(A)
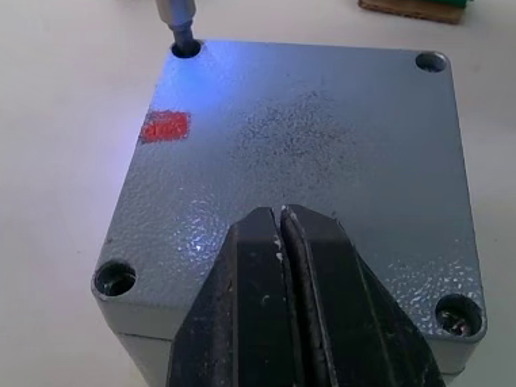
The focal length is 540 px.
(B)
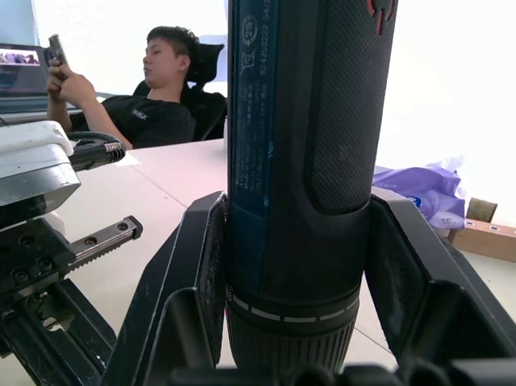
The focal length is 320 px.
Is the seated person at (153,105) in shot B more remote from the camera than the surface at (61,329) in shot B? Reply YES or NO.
YES

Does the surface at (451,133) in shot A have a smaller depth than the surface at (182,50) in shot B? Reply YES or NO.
YES

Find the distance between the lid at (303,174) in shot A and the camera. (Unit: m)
0.116 meters

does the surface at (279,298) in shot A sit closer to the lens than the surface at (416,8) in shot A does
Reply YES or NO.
YES

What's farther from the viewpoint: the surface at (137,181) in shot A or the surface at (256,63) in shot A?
the surface at (256,63) in shot A

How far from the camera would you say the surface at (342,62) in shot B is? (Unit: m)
0.061 meters

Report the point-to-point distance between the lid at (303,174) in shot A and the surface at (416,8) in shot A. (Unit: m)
0.143 meters

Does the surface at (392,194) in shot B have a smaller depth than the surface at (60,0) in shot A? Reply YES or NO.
YES

